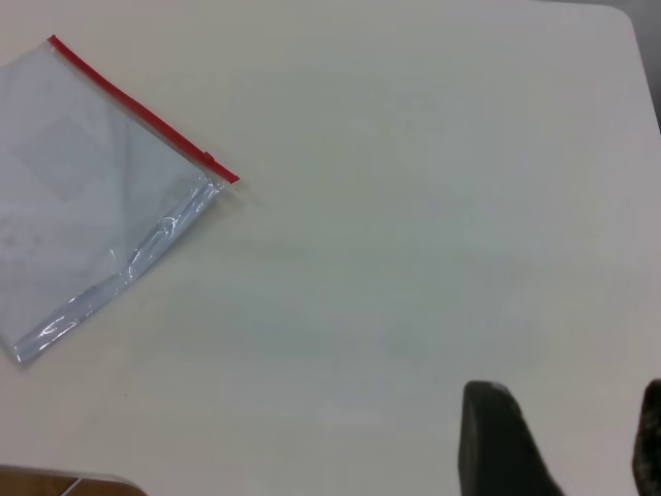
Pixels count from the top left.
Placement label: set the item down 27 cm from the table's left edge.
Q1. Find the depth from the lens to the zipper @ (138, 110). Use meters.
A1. 0.649 metres

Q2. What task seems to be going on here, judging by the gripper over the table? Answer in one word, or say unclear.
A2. Unclear

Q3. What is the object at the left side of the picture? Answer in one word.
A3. Bag

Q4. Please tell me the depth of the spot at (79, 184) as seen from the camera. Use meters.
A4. 0.598 metres

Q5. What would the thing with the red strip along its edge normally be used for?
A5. It is normally used for holding and storing small items.

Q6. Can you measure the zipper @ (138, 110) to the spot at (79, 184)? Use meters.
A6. 0.105 metres

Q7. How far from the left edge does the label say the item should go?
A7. 27 cm

